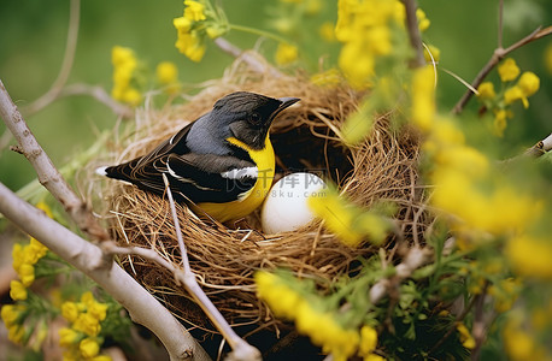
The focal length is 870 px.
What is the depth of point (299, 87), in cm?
53.2
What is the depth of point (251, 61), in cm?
55.3
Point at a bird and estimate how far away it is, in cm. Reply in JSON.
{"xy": [215, 159], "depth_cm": 46.8}
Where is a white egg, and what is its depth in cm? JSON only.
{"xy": [291, 202], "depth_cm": 47.1}
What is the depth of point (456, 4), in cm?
62.2
